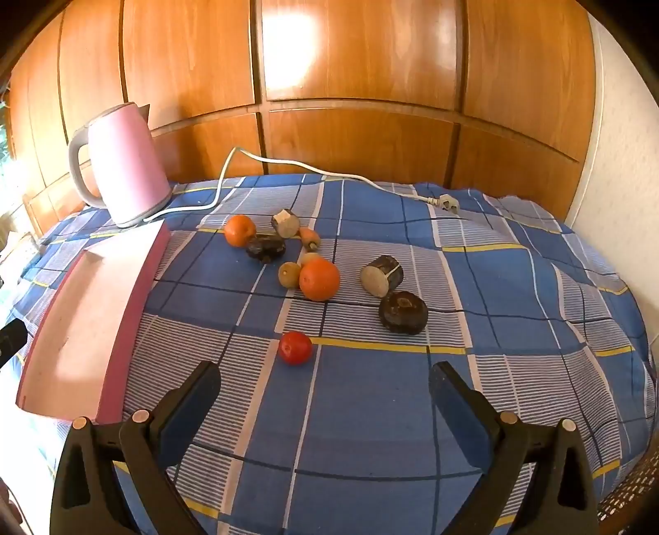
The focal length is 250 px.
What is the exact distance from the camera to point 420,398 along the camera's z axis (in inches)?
6.58

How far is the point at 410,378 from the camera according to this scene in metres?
0.181

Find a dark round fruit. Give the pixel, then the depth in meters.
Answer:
[403,312], 0.205 meters

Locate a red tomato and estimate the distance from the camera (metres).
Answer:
[295,348], 0.183 metres

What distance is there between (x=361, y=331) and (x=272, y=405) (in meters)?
0.098

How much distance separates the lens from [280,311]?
234 mm

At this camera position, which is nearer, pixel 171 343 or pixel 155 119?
pixel 171 343

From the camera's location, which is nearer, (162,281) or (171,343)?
(171,343)

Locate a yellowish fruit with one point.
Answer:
(289,275)

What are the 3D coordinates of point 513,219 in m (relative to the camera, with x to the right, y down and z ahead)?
(0.362, -0.130, 0.372)

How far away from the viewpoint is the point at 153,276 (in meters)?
0.259

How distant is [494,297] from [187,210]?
48.4 cm

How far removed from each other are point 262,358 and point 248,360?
0.040 feet

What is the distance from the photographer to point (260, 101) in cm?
39.5

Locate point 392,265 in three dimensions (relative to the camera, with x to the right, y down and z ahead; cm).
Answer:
(6.5, -2.0, 23.2)

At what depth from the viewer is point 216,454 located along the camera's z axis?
13.2cm

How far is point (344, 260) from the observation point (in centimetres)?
28.7

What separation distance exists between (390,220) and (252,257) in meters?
0.198

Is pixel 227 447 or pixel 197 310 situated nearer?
pixel 227 447

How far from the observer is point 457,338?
206 mm
